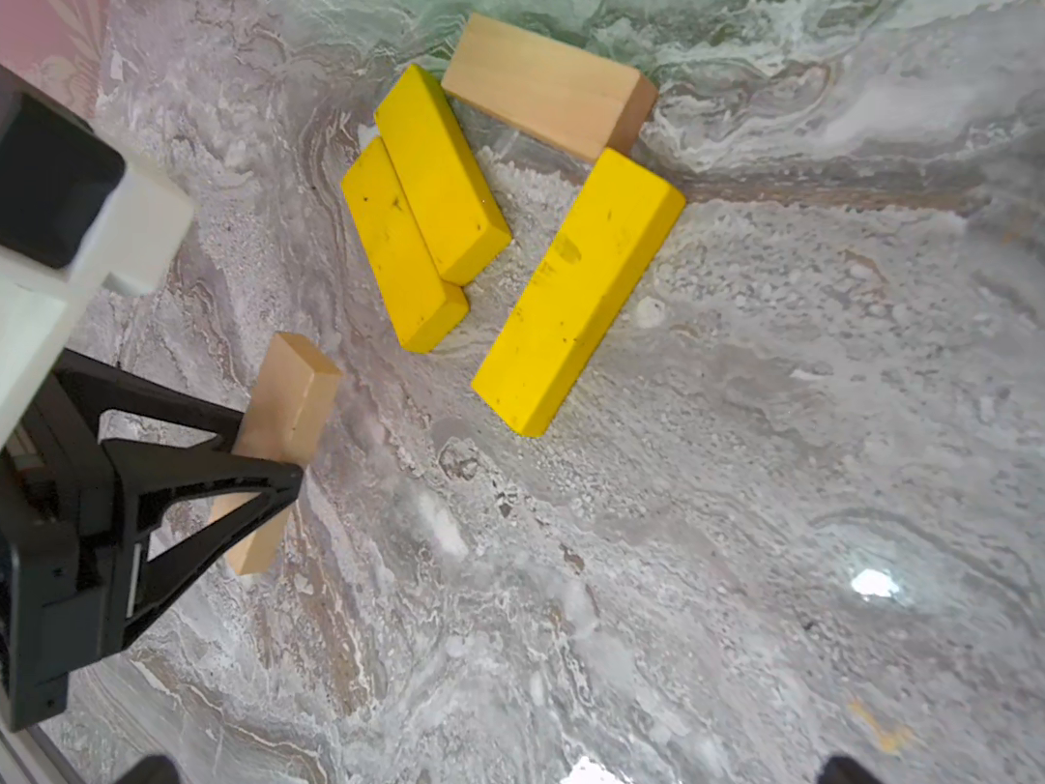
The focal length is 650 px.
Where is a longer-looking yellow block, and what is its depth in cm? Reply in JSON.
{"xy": [626, 209], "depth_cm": 20.8}
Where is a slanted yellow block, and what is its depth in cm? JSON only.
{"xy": [446, 188], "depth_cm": 26.1}
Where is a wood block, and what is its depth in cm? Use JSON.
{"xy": [581, 101], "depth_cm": 22.4}
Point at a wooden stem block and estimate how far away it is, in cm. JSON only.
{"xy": [298, 378], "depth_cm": 24.2}
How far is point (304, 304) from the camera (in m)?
0.340
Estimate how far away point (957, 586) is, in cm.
15.8
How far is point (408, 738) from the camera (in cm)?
26.7
